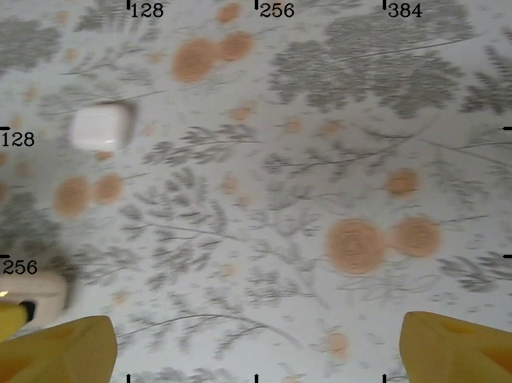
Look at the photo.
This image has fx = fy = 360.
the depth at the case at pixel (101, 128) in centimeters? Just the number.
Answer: 31.8
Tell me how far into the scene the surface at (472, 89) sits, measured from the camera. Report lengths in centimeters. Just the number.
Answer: 25.0
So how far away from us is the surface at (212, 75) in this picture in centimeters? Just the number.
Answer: 32.0
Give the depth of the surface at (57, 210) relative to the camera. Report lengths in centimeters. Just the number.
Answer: 33.5
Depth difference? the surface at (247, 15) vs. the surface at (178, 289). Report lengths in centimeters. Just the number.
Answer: 4.6
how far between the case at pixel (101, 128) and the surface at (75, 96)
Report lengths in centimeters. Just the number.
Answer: 7.9
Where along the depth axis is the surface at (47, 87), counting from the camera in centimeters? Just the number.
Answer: 38.1
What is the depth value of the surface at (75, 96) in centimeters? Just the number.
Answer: 36.5
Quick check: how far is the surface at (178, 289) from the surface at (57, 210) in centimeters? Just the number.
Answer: 15.2
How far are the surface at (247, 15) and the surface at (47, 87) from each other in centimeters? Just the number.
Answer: 23.1
